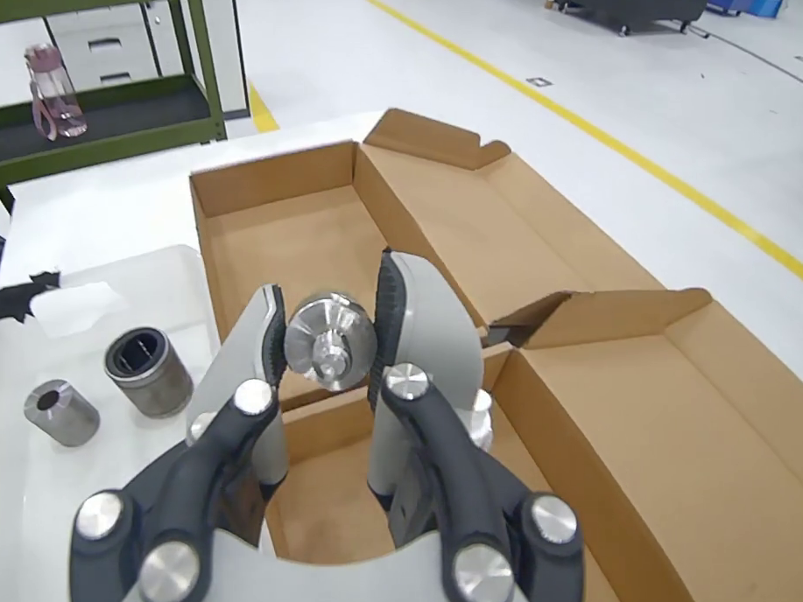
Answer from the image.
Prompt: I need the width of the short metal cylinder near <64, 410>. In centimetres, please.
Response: about 3.8 centimetres

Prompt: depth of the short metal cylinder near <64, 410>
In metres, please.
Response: about 0.324 metres

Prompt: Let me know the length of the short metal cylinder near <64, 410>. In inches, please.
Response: about 2.4 inches

